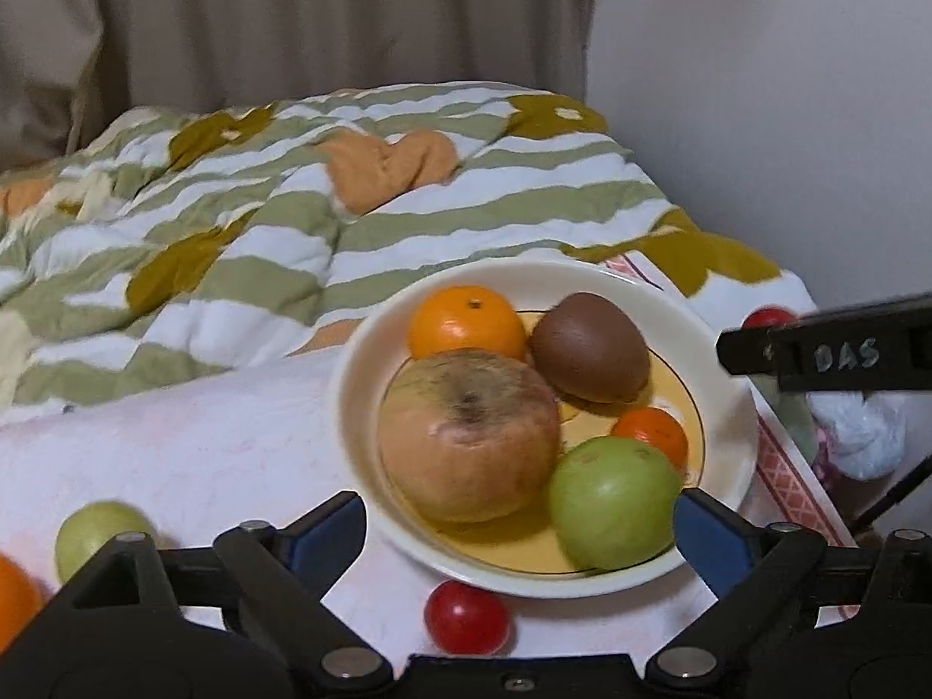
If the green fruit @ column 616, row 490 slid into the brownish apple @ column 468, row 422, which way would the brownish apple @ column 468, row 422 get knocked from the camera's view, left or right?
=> left
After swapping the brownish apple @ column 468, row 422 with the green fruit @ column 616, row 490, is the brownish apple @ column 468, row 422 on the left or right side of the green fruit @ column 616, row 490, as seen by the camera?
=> right
